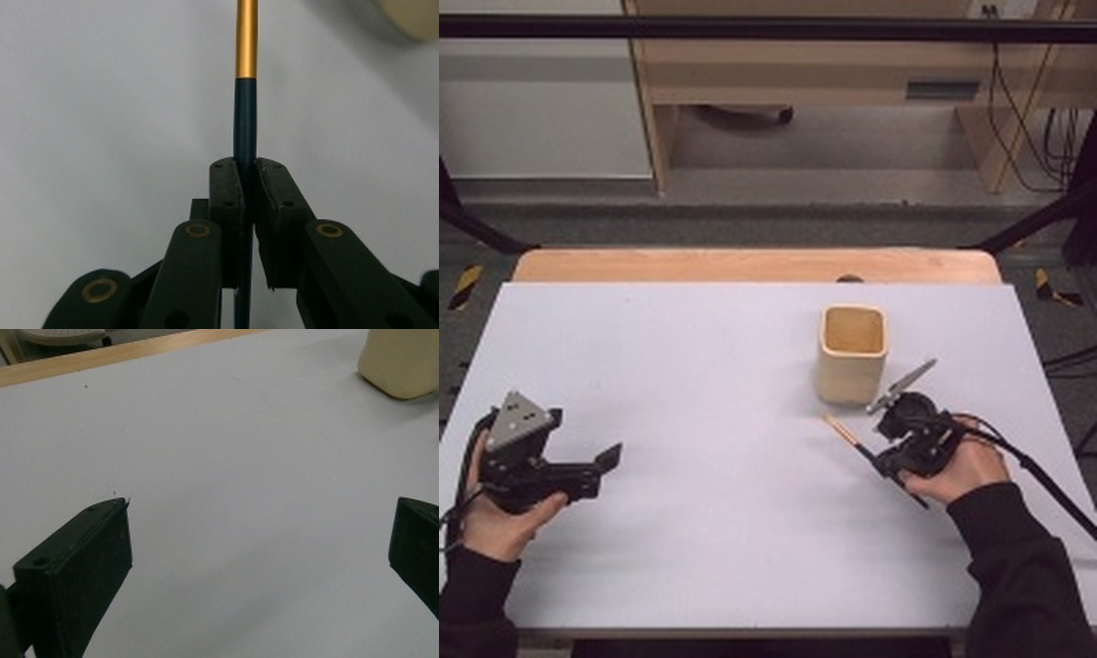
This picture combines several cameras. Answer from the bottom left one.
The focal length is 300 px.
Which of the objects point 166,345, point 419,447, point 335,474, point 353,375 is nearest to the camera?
point 335,474

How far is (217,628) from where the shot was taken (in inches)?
6.33

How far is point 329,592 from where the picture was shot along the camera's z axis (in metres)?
0.175

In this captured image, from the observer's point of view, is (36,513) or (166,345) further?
(166,345)

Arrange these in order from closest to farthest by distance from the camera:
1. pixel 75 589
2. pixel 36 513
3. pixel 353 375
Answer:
pixel 75 589, pixel 36 513, pixel 353 375

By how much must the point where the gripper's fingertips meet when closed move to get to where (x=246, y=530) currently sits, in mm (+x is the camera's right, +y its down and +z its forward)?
(4, 19, 90)

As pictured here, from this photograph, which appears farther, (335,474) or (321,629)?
(335,474)

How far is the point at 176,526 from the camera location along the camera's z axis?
0.672 ft

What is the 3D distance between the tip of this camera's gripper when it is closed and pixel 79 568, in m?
0.064

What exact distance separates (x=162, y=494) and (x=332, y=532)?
12.5 cm

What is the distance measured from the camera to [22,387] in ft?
1.033

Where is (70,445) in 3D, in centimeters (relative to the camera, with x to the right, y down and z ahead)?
(-12.8, -4.2, 25.8)

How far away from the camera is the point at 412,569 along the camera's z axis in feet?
0.275

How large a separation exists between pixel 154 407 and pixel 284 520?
17.5 cm

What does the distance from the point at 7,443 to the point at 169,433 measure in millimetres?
137

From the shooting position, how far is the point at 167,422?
280 millimetres

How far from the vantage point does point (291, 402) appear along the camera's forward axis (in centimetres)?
30.7

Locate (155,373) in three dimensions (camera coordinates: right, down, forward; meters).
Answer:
(-0.072, -0.137, 0.339)

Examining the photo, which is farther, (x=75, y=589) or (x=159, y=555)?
(x=159, y=555)

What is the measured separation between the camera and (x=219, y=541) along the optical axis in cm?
19.7

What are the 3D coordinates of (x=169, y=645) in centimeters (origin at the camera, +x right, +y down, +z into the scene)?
(-2.6, 7.9, 15.5)

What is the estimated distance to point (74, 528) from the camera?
0.244 ft

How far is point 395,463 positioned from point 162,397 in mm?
229

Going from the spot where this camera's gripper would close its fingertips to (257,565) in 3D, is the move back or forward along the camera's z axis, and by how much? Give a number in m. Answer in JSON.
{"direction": "forward", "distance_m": 0.074}

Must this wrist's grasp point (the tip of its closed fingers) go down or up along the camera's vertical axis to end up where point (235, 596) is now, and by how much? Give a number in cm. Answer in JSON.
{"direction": "down", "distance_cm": 5.4}

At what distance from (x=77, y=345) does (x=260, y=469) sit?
1.759 m

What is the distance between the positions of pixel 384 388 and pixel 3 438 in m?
0.376
